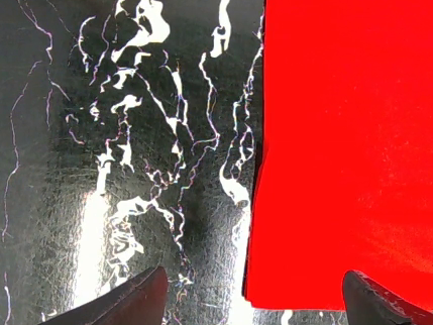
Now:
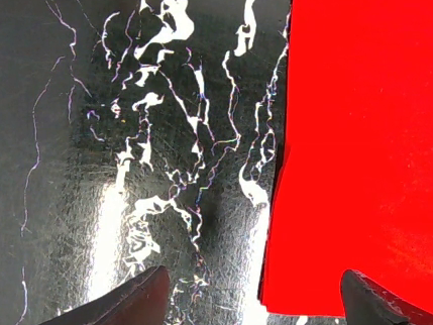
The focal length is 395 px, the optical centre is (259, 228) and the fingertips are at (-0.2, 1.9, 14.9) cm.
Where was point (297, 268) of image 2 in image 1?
[280, 263]
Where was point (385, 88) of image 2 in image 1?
[359, 85]
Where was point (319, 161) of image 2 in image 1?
[298, 158]
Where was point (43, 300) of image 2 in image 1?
[27, 305]
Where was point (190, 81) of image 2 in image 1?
[167, 83]
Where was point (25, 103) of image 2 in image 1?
[2, 108]
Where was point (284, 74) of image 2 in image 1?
[260, 73]
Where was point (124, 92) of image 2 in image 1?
[102, 95]
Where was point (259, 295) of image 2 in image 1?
[244, 291]
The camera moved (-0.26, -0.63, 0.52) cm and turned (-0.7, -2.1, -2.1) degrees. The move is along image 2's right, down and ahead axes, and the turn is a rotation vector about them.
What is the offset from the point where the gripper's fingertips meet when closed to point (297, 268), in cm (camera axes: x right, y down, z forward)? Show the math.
Same point in image 1: (280, 263)
Lens distortion: small
Corrected for the turn = (280, 263) rotated by (0.7, 2.1, 2.1) degrees = (293, 259)
Parallax in y = 259 - 268 = -9 px, too small to triangulate
Depth by eye ~ 31.7 cm
Right of the camera = (x - centre x) * depth / focal length = (297 - 259) * 31.7 / 395 = 3.0 cm
Down from the camera = (y - centre y) * depth / focal length = (268 - 228) * 31.7 / 395 = 3.2 cm
From the fingertips = (right, down, depth) - fingertips = (3.0, 3.2, 31.7) - (-0.2, 1.9, 14.9) = (3.2, 1.3, 16.8) cm
Between the fingers? no
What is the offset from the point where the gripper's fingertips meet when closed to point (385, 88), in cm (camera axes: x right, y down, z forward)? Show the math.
Same point in image 1: (359, 85)
Lens distortion: small
Corrected for the turn = (359, 85) rotated by (0.7, 2.1, 2.1) degrees = (380, 82)
Parallax in y = 82 - 88 = -6 px, too small to triangulate
Depth by eye ~ 31.8 cm
Right of the camera = (x - centre x) * depth / focal length = (385 - 259) * 31.8 / 395 = 10.1 cm
Down from the camera = (y - centre y) * depth / focal length = (88 - 228) * 31.8 / 395 = -11.3 cm
From the fingertips = (right, down, depth) - fingertips = (10.1, -11.3, 31.8) - (-0.2, 1.9, 14.9) = (10.3, -13.2, 16.9) cm
Between the fingers? no
